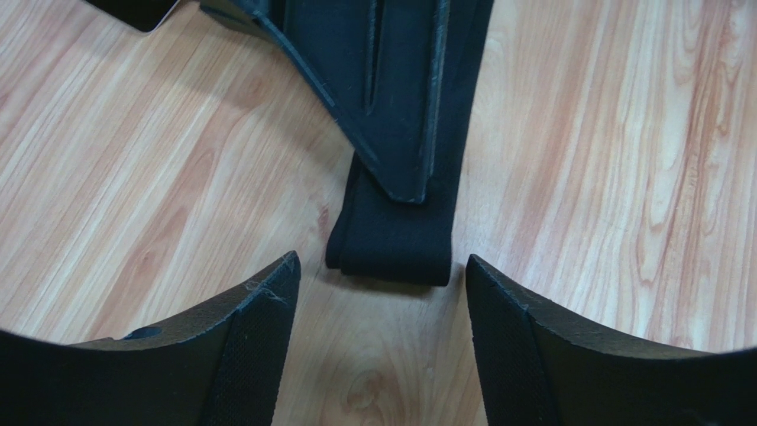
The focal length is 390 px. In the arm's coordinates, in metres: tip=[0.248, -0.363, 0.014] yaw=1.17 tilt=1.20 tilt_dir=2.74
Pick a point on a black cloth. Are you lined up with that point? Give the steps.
Black cloth: at (390, 240)
Going straight down, the gripper lands at: (381, 265)
Error right in the picture ≈ 0.003 m
Error up in the picture ≈ 0.006 m
Picture right, in the arm's axes = (cos(yaw), sin(yaw)) = (cos(1.17), sin(1.17)) = (0.390, 0.921)
Picture up, in the arm's axes = (-sin(yaw), cos(yaw)) = (-0.921, 0.390)
Move = error right · picture right + error up · picture up = 0.003 · (0.390, 0.921) + 0.006 · (-0.921, 0.390) = (-0.004, 0.005) m
Target = tip + move = (0.248, -0.363) + (-0.004, 0.005) = (0.244, -0.358) m
Distance to move = √((-0.004)² + 0.005²) = 0.006 m
Lined up (within 0.02 m)? 0.006 < 0.02, so yes
